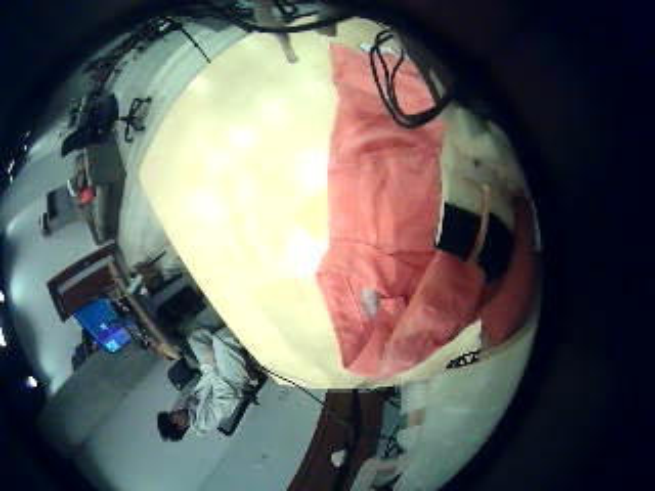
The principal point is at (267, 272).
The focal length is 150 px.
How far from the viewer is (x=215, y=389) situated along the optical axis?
0.944m

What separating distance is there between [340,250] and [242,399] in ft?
4.378

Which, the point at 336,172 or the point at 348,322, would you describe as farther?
the point at 348,322

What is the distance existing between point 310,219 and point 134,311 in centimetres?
119.6

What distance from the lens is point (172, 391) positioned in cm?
144.6

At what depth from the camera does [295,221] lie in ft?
0.625

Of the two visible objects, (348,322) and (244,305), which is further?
(244,305)

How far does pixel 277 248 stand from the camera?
222mm

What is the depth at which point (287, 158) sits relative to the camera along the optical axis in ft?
0.508

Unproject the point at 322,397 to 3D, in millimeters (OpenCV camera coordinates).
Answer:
(589, 1361, 1297)

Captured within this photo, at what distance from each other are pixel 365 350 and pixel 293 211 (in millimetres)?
243

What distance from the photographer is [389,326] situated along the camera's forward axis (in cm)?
18.2

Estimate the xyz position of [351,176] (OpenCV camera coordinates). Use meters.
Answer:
(0.083, -0.095, 0.125)

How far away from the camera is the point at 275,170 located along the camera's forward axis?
0.168 meters

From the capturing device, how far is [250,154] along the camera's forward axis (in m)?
0.168

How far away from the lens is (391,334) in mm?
183

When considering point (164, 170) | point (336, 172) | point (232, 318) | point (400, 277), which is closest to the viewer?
point (336, 172)

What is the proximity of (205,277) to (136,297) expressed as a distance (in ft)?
2.599

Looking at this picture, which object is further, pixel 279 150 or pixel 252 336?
pixel 252 336

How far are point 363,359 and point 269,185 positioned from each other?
303 millimetres

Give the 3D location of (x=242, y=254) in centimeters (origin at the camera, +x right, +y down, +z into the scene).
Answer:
(-4.3, -3.0, 25.5)

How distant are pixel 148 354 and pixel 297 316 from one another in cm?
259.2

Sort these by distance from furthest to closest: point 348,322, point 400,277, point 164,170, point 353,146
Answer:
point 164,170, point 348,322, point 400,277, point 353,146
